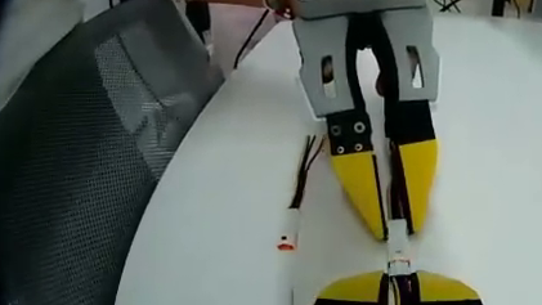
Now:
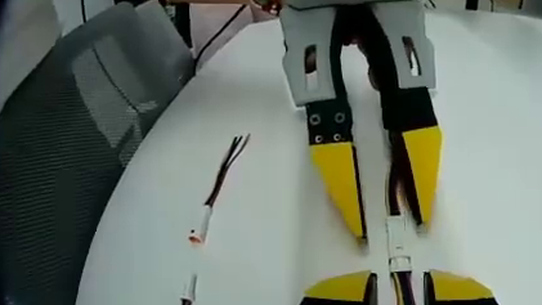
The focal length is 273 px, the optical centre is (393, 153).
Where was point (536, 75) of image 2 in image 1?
out of view
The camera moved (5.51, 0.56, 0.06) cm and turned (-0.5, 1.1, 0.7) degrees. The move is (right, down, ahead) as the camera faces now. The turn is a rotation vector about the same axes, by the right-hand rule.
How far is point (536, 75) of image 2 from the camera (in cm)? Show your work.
Same point in image 1: out of view, so can't triangulate
Depth by eye ≈ 30.4 cm
